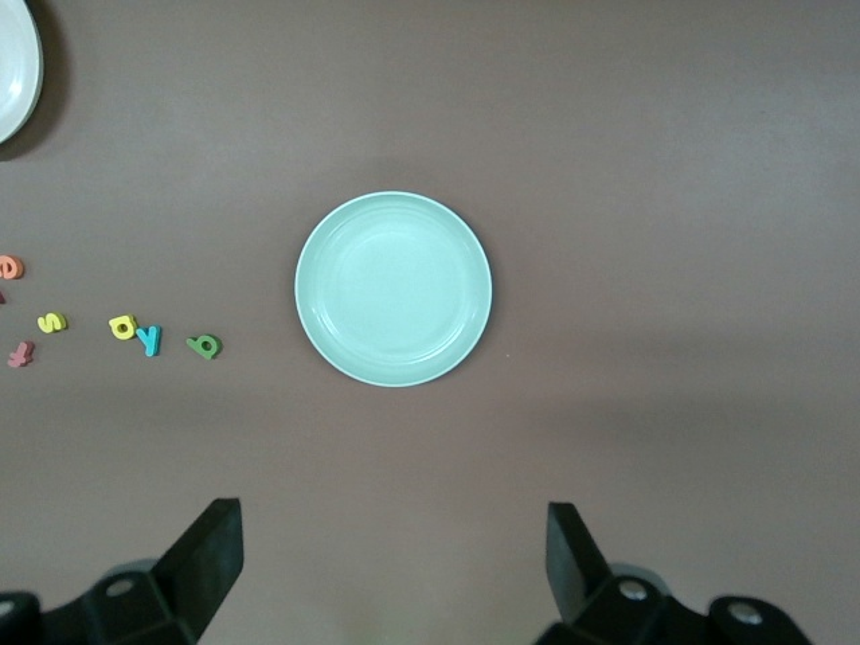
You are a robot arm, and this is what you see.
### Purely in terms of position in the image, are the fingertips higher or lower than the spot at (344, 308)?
lower

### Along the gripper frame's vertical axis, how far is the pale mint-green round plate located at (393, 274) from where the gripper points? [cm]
7 cm up

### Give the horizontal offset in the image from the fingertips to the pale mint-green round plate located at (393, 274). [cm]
3 cm to the left

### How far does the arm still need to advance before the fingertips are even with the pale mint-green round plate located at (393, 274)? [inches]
15 in

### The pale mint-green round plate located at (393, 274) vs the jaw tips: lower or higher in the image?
higher

